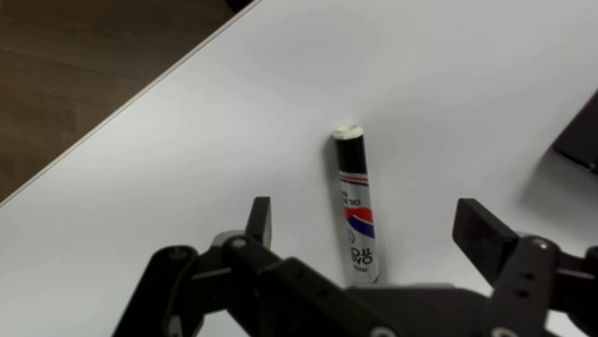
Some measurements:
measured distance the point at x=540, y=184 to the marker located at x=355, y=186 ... 10.8 centimeters
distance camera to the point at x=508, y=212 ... 20.4 centimeters
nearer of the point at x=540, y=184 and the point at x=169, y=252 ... The point at x=169, y=252
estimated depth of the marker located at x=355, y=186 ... 19.0 centimeters
